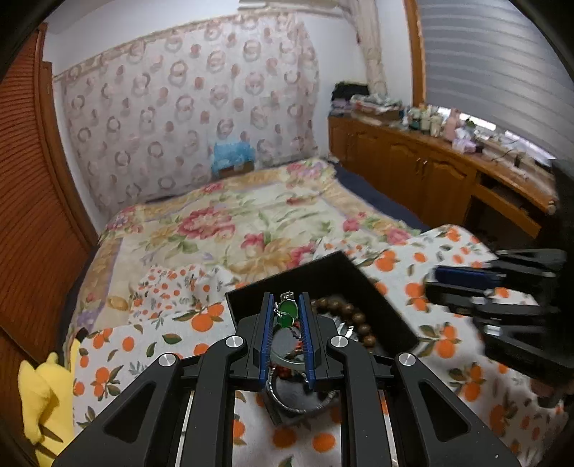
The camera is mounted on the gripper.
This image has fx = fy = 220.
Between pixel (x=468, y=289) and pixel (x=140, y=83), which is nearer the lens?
pixel (x=468, y=289)
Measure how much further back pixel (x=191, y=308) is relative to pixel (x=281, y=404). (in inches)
16.5
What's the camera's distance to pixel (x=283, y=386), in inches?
6.9
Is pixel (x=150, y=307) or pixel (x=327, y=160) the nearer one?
pixel (x=150, y=307)
